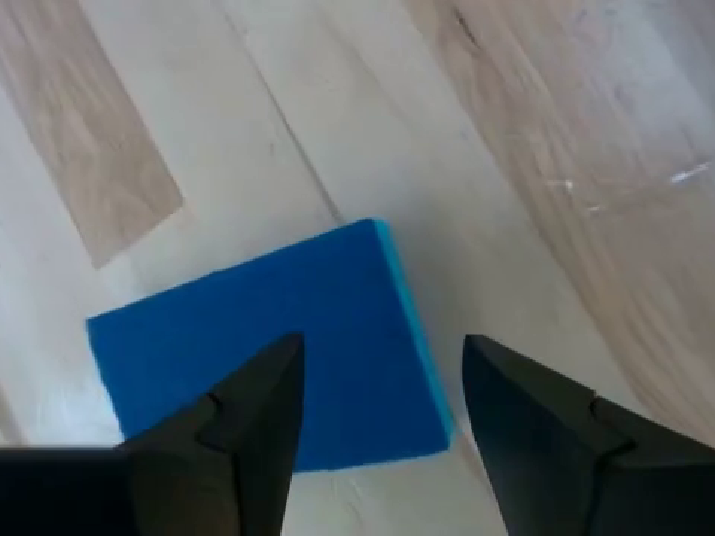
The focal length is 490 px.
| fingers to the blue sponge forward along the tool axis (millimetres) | 25 |
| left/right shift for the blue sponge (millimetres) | left by 16 |
